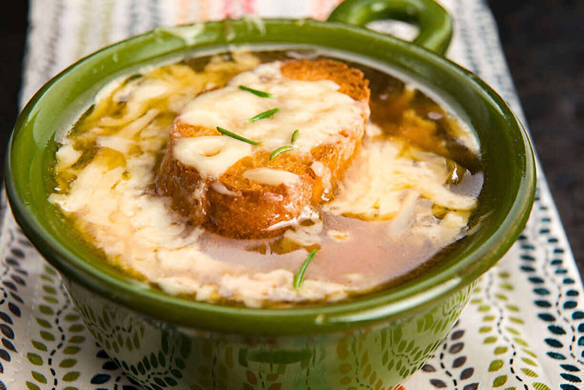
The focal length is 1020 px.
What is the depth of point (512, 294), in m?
0.327
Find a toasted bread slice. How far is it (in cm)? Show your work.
Pixel: (268, 191)
Edge pixels: (186, 216), (368, 109)
Size in the image = sqrt((368 - 186)**2 + (216 - 109)**2) = 211 px
Actual size ~ 5.6 cm
Distance = focal length * actual size / size in the image = 1020 * 5.6 / 211 = 27.1 cm
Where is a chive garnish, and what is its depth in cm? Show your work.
Pixel: (236, 136)
Edge pixels: (216, 128), (260, 144)
Size in the image = sqrt((260 - 216)**2 + (144 - 128)**2) = 47 px
Actual size ~ 1.3 cm
Distance = focal length * actual size / size in the image = 1020 * 1.3 / 47 = 28.2 cm
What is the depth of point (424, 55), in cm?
32.7
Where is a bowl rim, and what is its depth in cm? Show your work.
Pixel: (279, 317)
Edge pixels: (30, 235), (524, 223)
Size in the image = sqrt((524 - 30)**2 + (235 - 223)**2) = 494 px
Actual size ~ 11.7 cm
Distance = focal length * actual size / size in the image = 1020 * 11.7 / 494 = 24.2 cm
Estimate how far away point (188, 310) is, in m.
0.235
